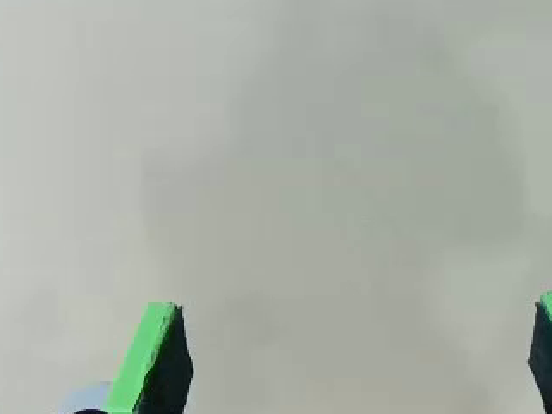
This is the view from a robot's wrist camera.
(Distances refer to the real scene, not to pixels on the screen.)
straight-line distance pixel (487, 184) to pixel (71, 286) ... 191 mm
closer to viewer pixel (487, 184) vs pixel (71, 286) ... pixel (487, 184)
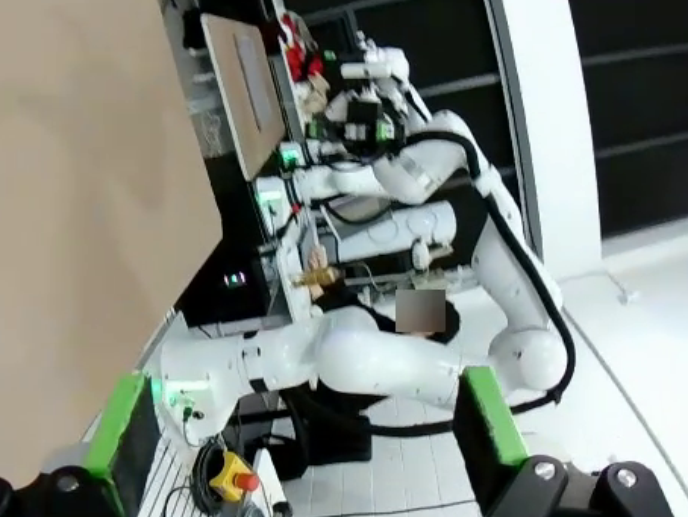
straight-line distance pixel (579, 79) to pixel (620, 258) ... 1779 mm
